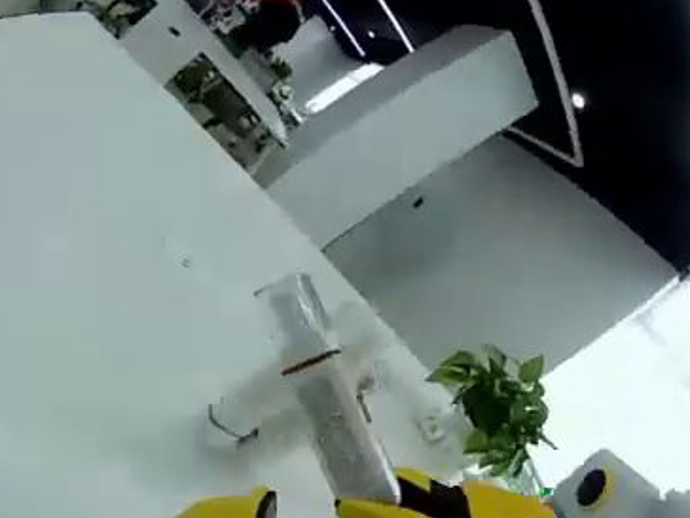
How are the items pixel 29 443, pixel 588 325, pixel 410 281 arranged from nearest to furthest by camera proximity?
pixel 29 443 → pixel 588 325 → pixel 410 281

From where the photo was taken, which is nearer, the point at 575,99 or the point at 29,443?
the point at 29,443

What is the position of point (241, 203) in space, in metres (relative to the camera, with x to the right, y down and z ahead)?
(-0.224, -0.122, 0.849)

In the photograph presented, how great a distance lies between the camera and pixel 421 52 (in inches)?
112.98

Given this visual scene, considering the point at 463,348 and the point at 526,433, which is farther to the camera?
the point at 463,348

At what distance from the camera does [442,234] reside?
3.479 metres

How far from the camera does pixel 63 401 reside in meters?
0.211

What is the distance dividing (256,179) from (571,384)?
2.625 metres

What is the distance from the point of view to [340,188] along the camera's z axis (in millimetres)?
2896

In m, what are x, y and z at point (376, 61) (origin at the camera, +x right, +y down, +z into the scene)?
(0.410, -2.781, 5.133)

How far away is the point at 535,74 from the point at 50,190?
3356 millimetres

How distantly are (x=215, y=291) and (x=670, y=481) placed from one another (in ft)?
8.360

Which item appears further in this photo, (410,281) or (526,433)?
(410,281)

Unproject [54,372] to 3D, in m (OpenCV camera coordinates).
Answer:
(-0.205, 0.072, 0.218)

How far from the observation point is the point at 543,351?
2399mm

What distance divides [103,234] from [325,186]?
255.2cm

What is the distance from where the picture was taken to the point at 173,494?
0.797 ft

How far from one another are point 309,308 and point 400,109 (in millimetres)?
2705

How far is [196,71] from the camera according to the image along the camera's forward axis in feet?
9.617

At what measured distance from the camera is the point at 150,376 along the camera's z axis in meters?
0.308

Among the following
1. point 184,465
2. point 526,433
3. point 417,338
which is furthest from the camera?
point 417,338

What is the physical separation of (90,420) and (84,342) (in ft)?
0.219

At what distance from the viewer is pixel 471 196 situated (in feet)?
11.771
